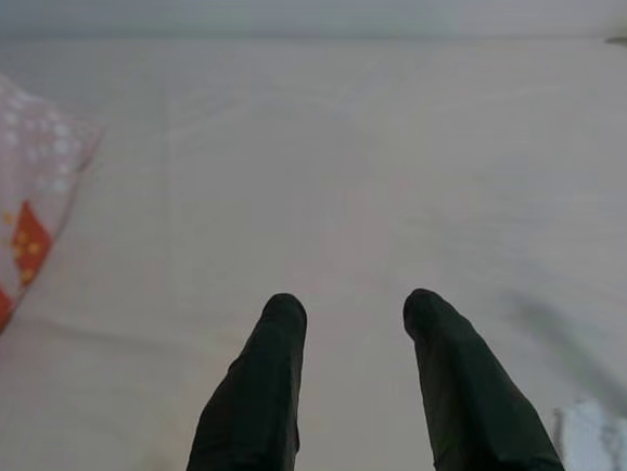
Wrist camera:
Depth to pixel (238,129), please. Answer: Around 55.4 cm
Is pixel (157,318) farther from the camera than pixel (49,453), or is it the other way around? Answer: Pixel (157,318)
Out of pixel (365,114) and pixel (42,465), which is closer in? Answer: Pixel (42,465)
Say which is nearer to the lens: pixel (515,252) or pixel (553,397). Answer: Pixel (553,397)
